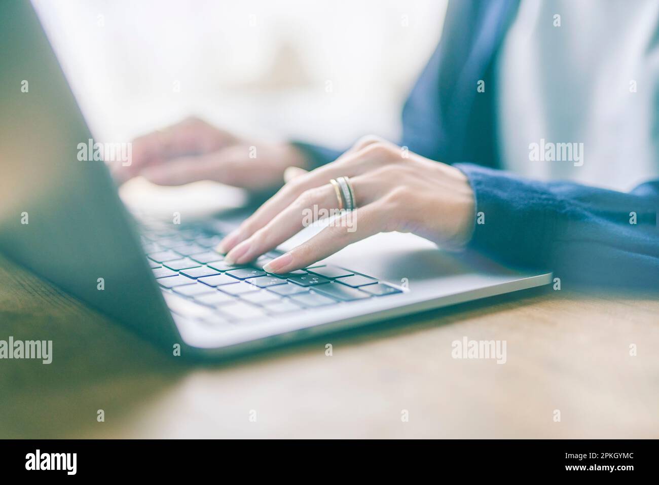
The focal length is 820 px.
Between the laptop keyboard at (244, 281) and the laptop key at (341, 292), what's the distance? roughly 0.057 metres
Say the depth of the laptop keyboard. Maybe 0.451 metres.
